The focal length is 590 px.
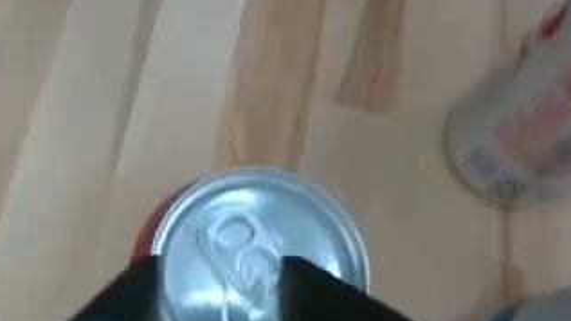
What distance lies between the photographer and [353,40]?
325 millimetres

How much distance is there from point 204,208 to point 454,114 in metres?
0.192

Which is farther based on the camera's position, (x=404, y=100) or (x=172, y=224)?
(x=404, y=100)

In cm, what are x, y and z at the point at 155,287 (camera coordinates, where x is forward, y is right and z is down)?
(8.8, -2.0, 2.0)

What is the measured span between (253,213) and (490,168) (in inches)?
6.55

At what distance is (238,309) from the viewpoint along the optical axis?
0.140 m

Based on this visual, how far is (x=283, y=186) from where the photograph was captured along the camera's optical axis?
0.154m

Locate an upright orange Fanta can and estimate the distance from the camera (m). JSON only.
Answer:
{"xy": [249, 300], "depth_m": 0.141}

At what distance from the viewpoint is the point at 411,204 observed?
11.62 inches

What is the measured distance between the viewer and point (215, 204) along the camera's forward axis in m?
0.148

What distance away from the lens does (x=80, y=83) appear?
0.282 meters

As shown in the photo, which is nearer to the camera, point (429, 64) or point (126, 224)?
point (126, 224)

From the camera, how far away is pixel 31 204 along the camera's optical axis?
25.4 centimetres

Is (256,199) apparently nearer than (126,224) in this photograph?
Yes

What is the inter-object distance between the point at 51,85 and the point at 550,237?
253mm

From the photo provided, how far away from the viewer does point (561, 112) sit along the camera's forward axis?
238 mm

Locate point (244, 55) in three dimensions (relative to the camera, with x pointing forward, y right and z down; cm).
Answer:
(30.8, -2.3, -5.4)

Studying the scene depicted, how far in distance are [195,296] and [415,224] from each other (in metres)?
0.173
